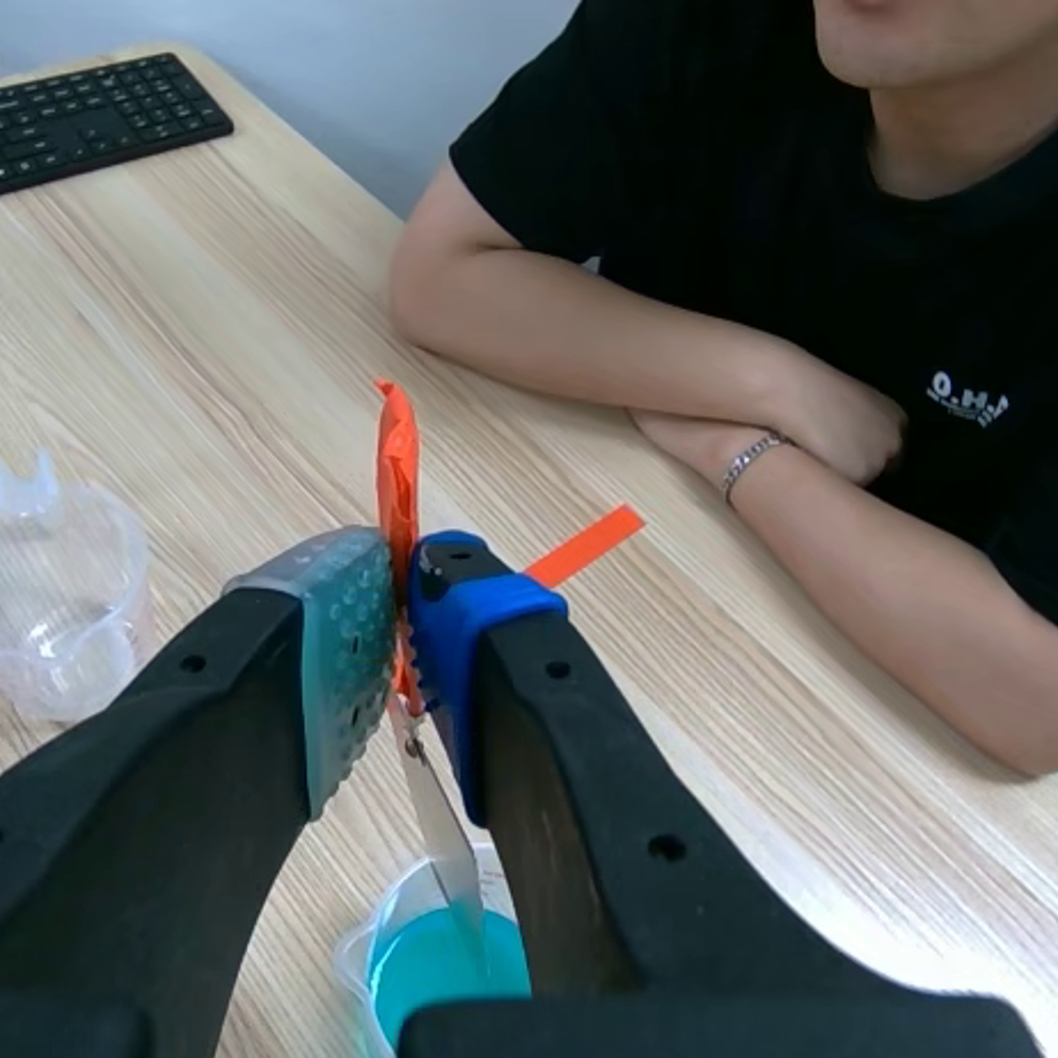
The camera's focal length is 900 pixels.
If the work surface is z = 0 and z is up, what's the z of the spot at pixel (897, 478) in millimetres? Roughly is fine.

Its height is 29 millimeters.

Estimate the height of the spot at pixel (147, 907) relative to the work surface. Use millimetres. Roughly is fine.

Its height is 357 millimeters.

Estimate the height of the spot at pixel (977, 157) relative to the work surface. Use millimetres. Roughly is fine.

It's 224 millimeters up.

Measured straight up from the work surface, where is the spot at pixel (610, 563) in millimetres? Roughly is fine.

It's 0 millimeters up.

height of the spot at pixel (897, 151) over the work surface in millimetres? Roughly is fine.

Its height is 210 millimeters.

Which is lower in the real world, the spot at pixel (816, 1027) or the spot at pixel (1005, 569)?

The spot at pixel (1005, 569) is lower.

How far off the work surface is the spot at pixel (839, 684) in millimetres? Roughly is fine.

It's 0 millimeters up.

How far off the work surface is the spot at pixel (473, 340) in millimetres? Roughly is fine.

It's 36 millimeters up.

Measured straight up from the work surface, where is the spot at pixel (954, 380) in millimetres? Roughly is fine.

Its height is 109 millimeters.

